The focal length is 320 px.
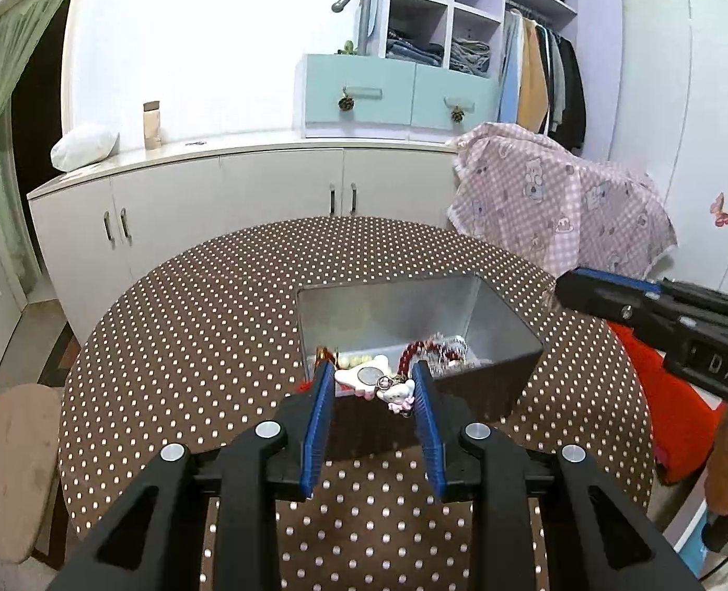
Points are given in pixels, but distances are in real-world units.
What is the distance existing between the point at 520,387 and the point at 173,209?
0.992 metres

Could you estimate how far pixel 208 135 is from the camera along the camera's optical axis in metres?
1.116

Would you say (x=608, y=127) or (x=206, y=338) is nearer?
(x=206, y=338)

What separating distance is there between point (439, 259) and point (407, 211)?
720 mm

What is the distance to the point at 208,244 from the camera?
405mm

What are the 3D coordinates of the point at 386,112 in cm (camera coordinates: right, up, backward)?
(7.4, 61.6, -96.0)

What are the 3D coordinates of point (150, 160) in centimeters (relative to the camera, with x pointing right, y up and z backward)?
(-63.0, 39.1, -73.5)

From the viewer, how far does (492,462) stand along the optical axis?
0.209 ft

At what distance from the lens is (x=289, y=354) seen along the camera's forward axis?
0.251m

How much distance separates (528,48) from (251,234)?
1.244 m

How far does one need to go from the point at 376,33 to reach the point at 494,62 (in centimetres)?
49.2

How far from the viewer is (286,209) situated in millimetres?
951

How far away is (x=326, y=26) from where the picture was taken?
98.5cm

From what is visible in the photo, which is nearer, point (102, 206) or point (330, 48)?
point (102, 206)

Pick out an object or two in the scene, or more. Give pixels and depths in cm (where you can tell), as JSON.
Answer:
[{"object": "metal box", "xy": [497, 323], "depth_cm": 22.0}, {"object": "red bracelet", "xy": [411, 352]}, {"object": "polka-dot table", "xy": [215, 333], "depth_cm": 26.3}, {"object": "wooden stool", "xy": [11, 469]}]

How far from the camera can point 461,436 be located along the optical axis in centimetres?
7.5

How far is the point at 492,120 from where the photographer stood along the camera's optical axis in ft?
3.403

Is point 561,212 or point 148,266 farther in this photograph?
point 148,266
